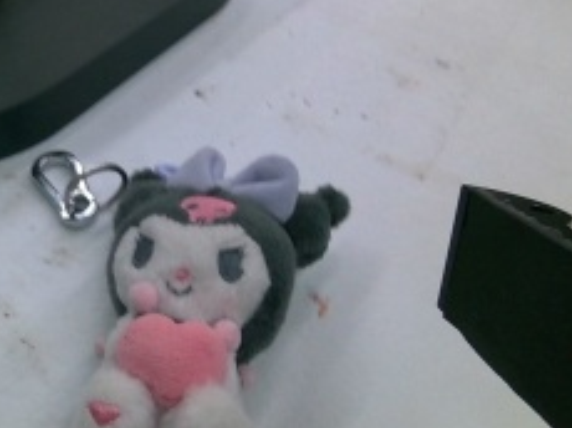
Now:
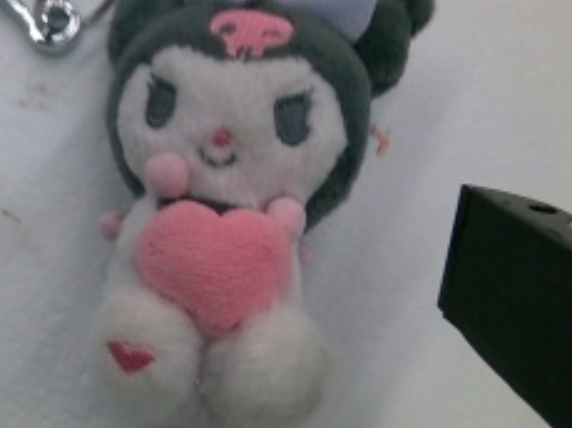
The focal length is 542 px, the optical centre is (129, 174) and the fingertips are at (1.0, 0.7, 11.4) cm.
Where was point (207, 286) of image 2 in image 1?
[160, 364]
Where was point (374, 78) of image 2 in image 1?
[300, 249]
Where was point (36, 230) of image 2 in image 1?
[45, 356]
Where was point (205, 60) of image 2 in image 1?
[174, 224]
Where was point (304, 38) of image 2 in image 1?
[242, 214]
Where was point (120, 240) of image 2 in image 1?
[106, 347]
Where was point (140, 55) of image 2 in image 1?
[132, 221]
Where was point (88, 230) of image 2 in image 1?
[86, 358]
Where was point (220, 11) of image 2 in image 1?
[188, 195]
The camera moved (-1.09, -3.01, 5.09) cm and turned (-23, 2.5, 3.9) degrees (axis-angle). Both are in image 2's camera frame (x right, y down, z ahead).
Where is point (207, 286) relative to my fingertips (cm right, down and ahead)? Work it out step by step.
Same point in image 1: (160, 364)
Lens distortion: small
Corrected for the turn = (160, 364) rotated by (23, -2.5, -3.9) degrees = (140, 138)
Disparity in y = 138 - 286 = -148 px
Pixels from centre = 138 - 174 = -36 px
Depth = (focal length × move down - pixels from centre × move ahead) / disparity = (542 × (-3.01) - (-36) × 5.09) / (-148) = (-1631.42 - (-183.24)) / (-148) = -1448.18 / (-148) = 9.8 cm
Right of the camera = (x - centre x) × depth / focal length = (207 - 129) × 9.8 / 542 = 1.4 cm
Down from the camera = (y - centre y) × depth / focal length = (286 - 174) × 9.8 / 542 = 2.0 cm
From the fingertips = (right, down, depth) - fingertips = (1.4, 2.0, 9.8) - (1.0, 0.7, 11.4) = (0.4, 1.3, -1.6) cm
Would the fingertips close on that exact spot? yes
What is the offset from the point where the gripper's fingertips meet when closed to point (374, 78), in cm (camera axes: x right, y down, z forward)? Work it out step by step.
Same point in image 1: (300, 249)
Lens distortion: small
Corrected for the turn = (300, 249) rotated by (23, -2.5, -3.9) degrees = (276, 17)
Disparity in x = 276 - 374 = -98 px
Pixels from centre = 276 - 129 = 147 px
Depth = (focal length × move right - pixels from centre × move ahead) / disparity = (542 × (-1.09) - 147 × 5.09) / (-98) = (-590.78 - 748.23) / (-98) = -1339.01 / (-98) = 13.7 cm
Right of the camera = (x - centre x) × depth / focal length = (374 - 129) × 13.7 / 542 = 6.2 cm
Down from the camera = (y - centre y) × depth / focal length = (78 - 174) × 13.7 / 542 = -2.4 cm
From the fingertips = (right, down, depth) - fingertips = (6.2, -2.4, 13.7) - (1.0, 0.7, 11.4) = (5.2, -3.1, 2.3) cm
Would the fingertips close on that exact spot? no
